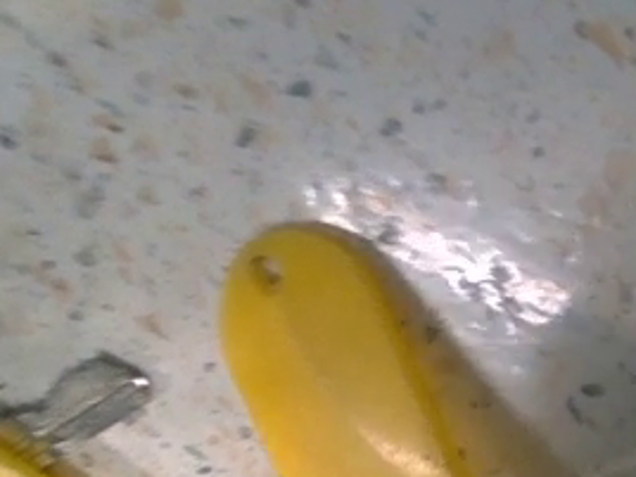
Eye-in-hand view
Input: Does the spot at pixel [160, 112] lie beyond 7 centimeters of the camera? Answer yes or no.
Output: yes
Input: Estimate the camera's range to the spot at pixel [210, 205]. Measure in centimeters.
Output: The camera is 10.1 centimeters from the spot at pixel [210, 205].
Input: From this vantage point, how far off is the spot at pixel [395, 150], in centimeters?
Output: Around 8.7 centimeters.
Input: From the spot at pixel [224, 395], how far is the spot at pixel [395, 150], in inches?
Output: About 1.5 inches apart.
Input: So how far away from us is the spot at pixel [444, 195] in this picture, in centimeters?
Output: Around 8.6 centimeters.
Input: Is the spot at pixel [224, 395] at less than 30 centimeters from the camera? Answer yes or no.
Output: yes
